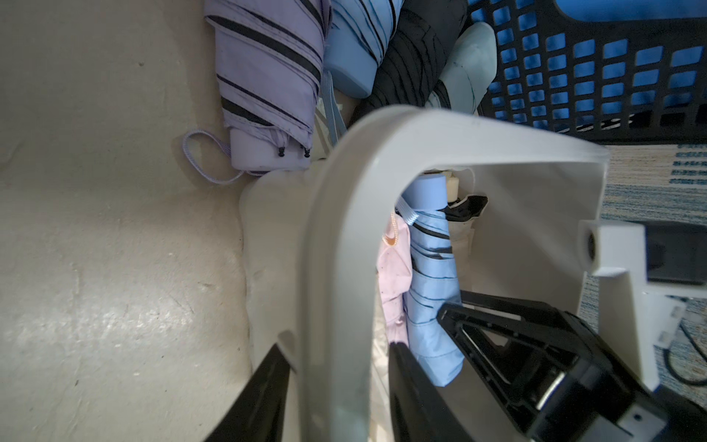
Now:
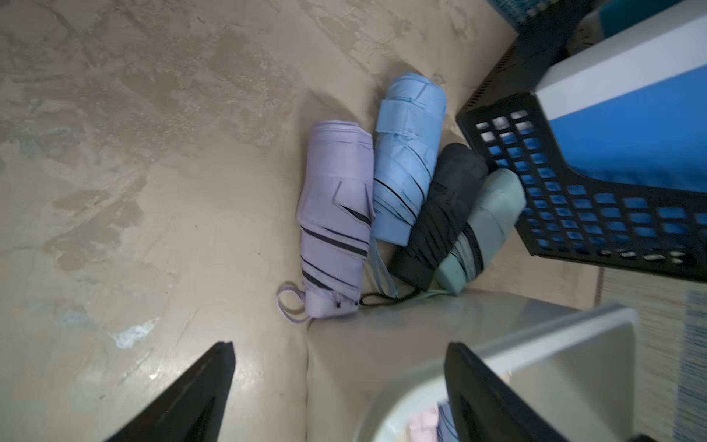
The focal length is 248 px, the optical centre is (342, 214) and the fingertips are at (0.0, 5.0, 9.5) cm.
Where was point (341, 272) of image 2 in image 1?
[283, 97]
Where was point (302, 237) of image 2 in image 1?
[216, 38]
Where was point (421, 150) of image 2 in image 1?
out of view
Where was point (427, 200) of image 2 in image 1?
[397, 33]
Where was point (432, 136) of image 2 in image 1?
out of view
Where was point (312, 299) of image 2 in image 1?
[240, 141]
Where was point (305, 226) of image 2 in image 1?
[216, 14]
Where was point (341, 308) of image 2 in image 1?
[285, 159]
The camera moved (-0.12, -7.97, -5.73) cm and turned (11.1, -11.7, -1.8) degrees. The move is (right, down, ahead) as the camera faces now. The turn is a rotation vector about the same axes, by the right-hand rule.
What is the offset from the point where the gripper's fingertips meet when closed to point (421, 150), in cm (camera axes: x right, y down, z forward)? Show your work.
Match in image 1: out of view, so can't triangulate
Depth by eye ≈ 23.8 cm
Right of the camera ≈ 7.6 cm
Down from the camera ≈ -5.8 cm
From the fingertips = (right, down, depth) − fingertips = (7.6, -5.8, 23.8) − (0.0, 5.0, 9.5) = (7.6, -10.8, 14.3) cm
Between the fingers? no
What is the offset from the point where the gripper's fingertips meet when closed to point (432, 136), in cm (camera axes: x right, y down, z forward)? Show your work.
Match in image 1: out of view, so can't triangulate
Depth by eye ≈ 24.5 cm
Right of the camera ≈ 9.0 cm
Down from the camera ≈ -7.3 cm
From the fingertips = (right, down, depth) − fingertips = (9.0, -7.3, 24.5) − (0.0, 5.0, 9.5) = (9.0, -12.3, 15.0) cm
Between the fingers? no
